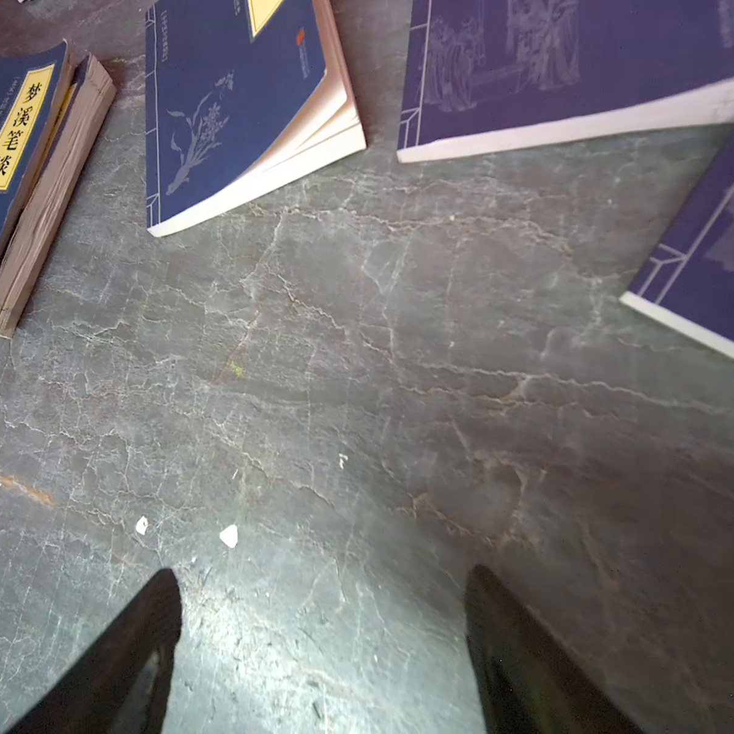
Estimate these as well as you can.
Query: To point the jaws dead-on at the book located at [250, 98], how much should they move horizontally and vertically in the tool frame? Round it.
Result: Left: 4 centimeters, then up: 11 centimeters
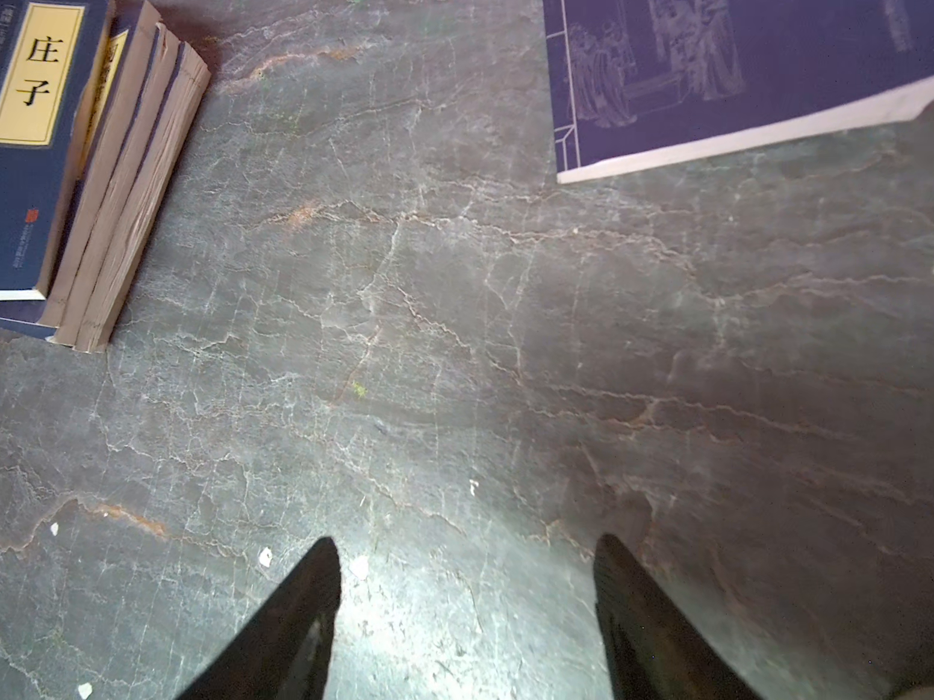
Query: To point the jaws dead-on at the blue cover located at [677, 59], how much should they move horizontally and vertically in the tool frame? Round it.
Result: Right: 9 centimeters, then up: 11 centimeters
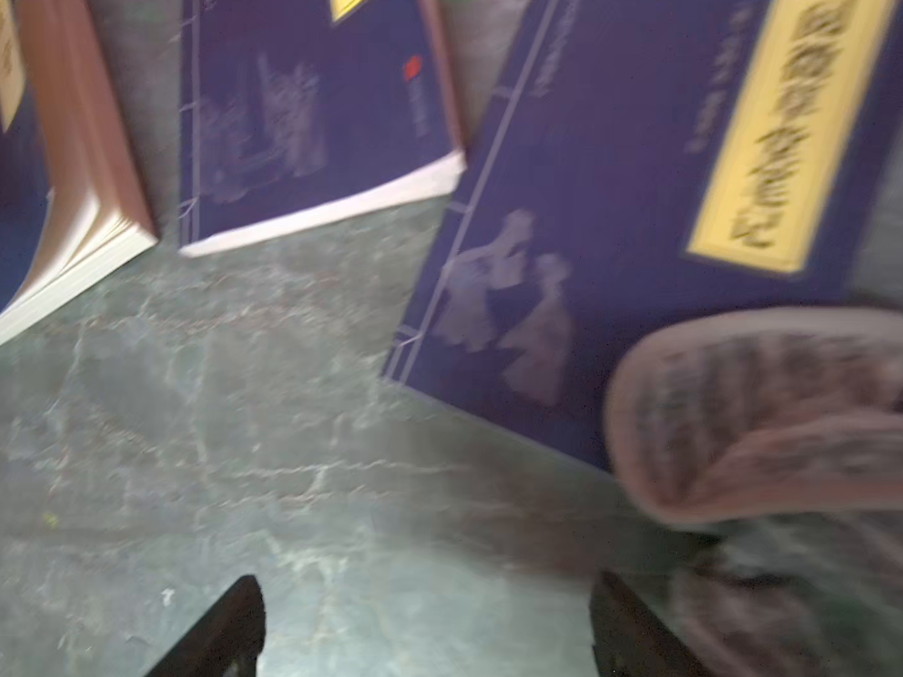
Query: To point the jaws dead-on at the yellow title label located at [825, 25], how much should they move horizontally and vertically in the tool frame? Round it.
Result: Right: 14 centimeters, then up: 12 centimeters
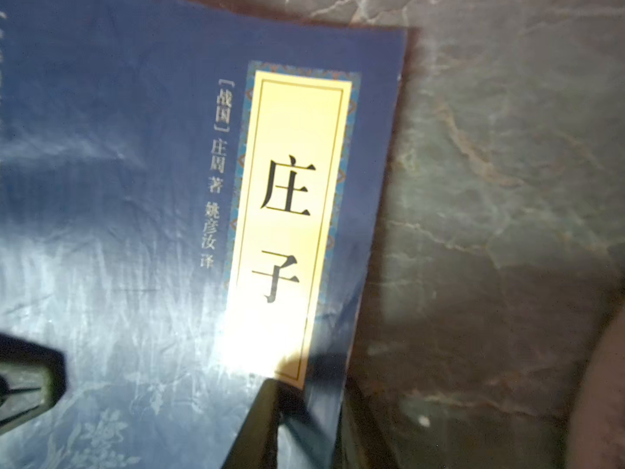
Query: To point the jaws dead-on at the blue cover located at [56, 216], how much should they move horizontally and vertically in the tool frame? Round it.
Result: Left: 8 centimeters, then up: 5 centimeters
